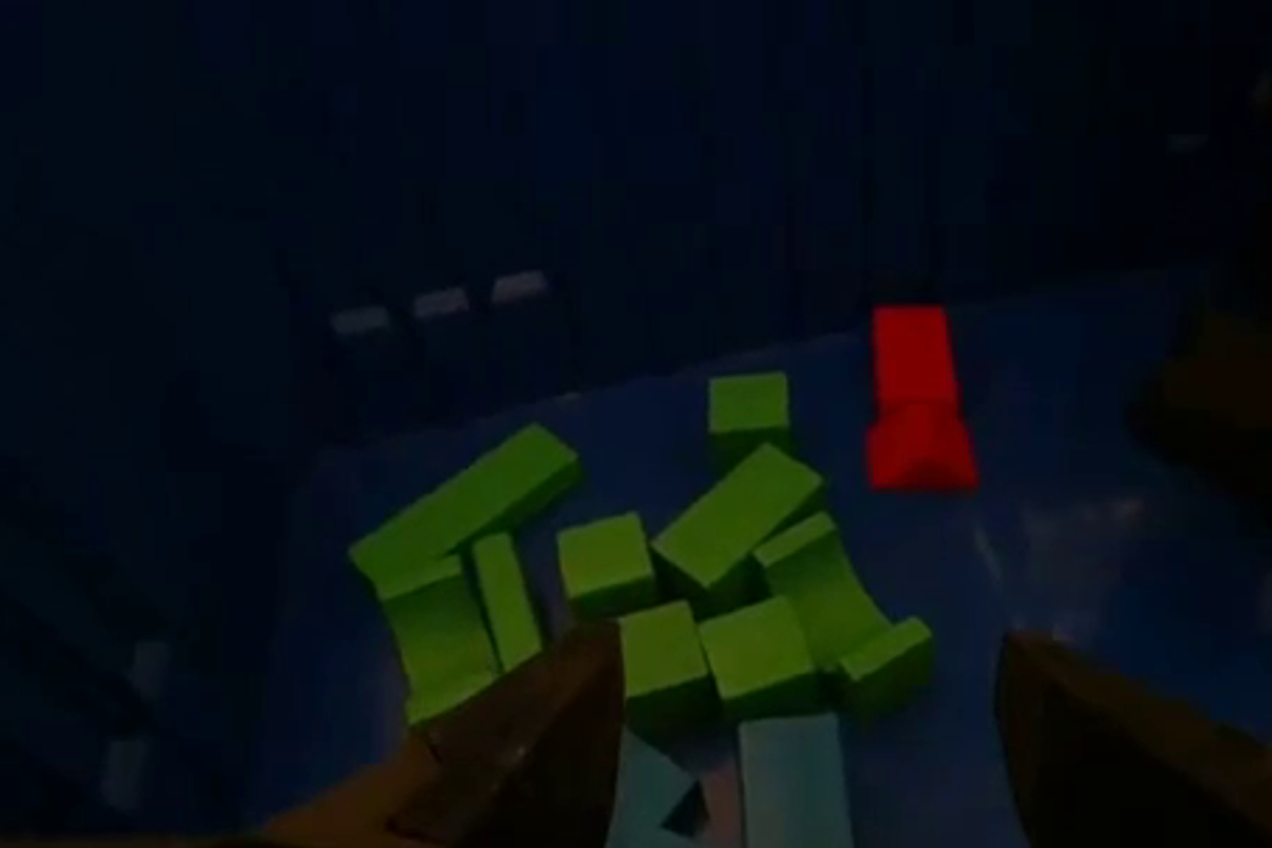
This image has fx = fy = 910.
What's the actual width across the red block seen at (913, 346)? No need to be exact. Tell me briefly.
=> I'd put it at 3cm.
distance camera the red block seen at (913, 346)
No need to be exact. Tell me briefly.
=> Its depth is about 38cm.
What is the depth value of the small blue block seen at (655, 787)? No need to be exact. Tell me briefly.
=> I'd say 26cm.
